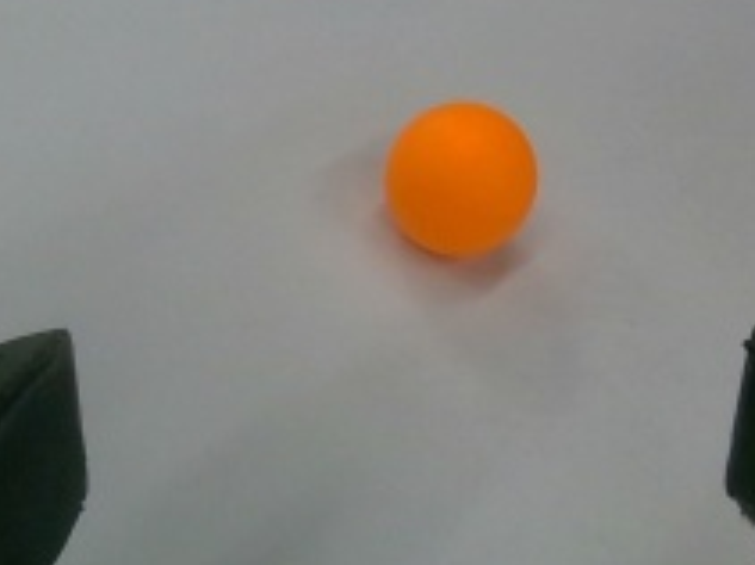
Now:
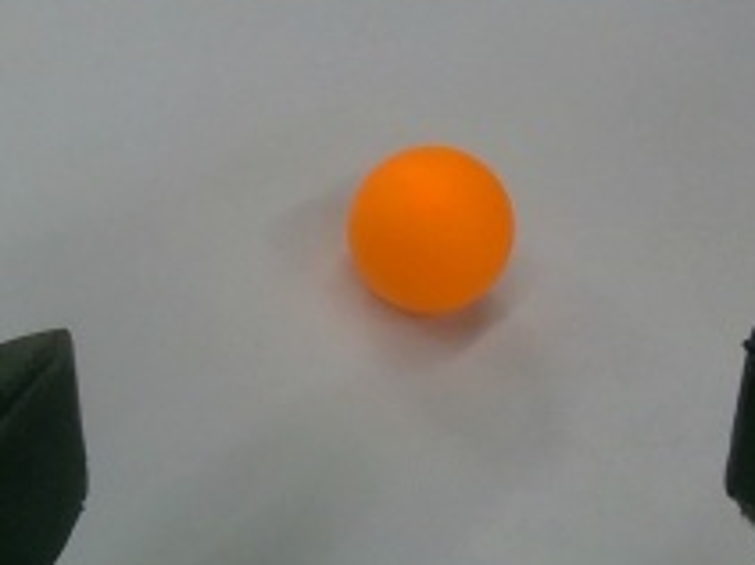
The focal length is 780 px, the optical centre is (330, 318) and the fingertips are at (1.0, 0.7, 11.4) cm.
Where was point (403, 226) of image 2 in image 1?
[436, 175]
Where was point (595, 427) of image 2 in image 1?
[610, 365]
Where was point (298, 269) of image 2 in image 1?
[334, 219]
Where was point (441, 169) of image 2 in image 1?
[472, 123]
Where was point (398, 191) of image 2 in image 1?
[432, 143]
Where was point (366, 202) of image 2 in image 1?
[402, 154]
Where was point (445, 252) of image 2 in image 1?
[475, 196]
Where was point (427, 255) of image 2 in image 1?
[459, 200]
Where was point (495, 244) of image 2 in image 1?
[520, 192]
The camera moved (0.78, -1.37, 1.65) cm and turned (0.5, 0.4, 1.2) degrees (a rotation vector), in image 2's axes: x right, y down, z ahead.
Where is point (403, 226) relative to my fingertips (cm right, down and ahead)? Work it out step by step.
Match in image 1: (436, 175)
Lens distortion: small
Corrected for the turn = (436, 175) rotated by (-0.5, -0.4, -1.2) degrees = (427, 180)
Parallax in y = 180 − 226 = -46 px
Pixels from centre = 180 − 318 = -138 px
Depth = (focal length × move down − pixels from centre × move ahead) / parallax = (780 × (-1.37) − (-138) × 1.65) / (-46) = (-1068.6 − (-227.7)) / (-46) = -840.9 / (-46) = 18.3 cm
Right of the camera = (x − centre x) × depth / focal length = (403 − 330) × 18.3 / 780 = 1.7 cm
Down from the camera = (y − centre y) × depth / focal length = (226 − 318) × 18.3 / 780 = -2.2 cm
Offset = (right, down, depth) − fingertips = (1.7, -2.2, 18.3) − (1.0, 0.7, 11.4) = (0.7, -2.9, 6.9) cm
Would closing now pinch that exact spot? no
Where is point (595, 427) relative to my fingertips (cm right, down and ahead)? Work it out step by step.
Match in image 1: (610, 365)
Lens distortion: small
Corrected for the turn = (610, 365) rotated by (-0.5, -0.4, -1.2) degrees = (605, 366)
Parallax in y = 366 − 427 = -61 px
Pixels from centre = 366 − 318 = 48 px
Depth = (focal length × move down − pixels from centre × move ahead) / parallax = (780 × (-1.37) − 48 × 1.65) / (-61) = (-1068.6 − 79.2) / (-61) = -1147.8 / (-61) = 18.8 cm
Right of the camera = (x − centre x) × depth / focal length = (595 − 330) × 18.8 / 780 = 6.4 cm
Down from the camera = (y − centre y) × depth / focal length = (427 − 318) × 18.8 / 780 = 2.6 cm
Offset = (right, down, depth) − fingertips = (6.4, 2.6, 18.8) − (1.0, 0.7, 11.4) = (5.4, 1.9, 7.4) cm
Would closing now pinch that exact spot? no
